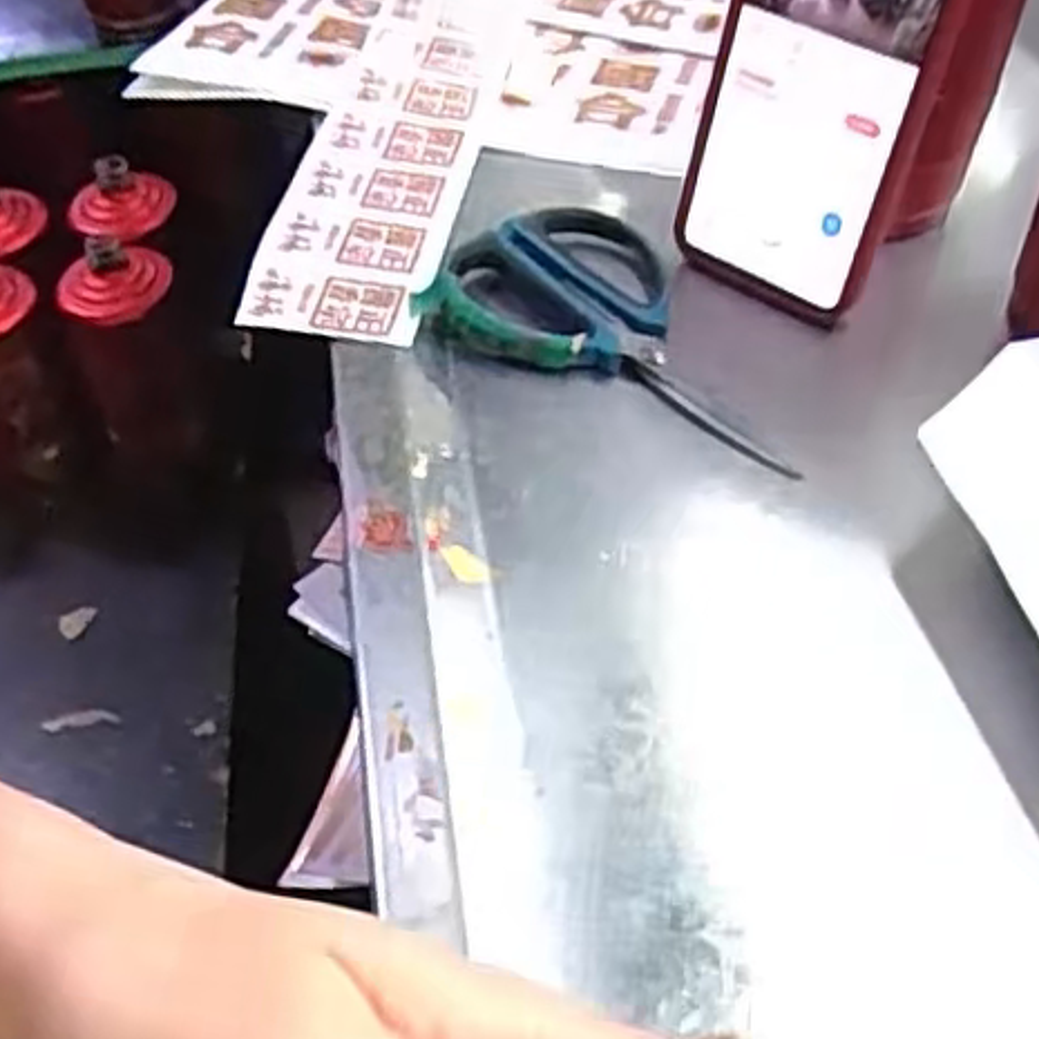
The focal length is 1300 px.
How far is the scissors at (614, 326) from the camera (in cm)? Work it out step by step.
Edges: (427, 325), (799, 473)
Real size across the line of sight ≈ 15.0 cm
Apparent size = √((799 − 427)² + (473 − 325)²) = 400 px
Depth = focal length × real size ÷ apparent size = 1300 × 15.0 ÷ 400 = 48.8 cm
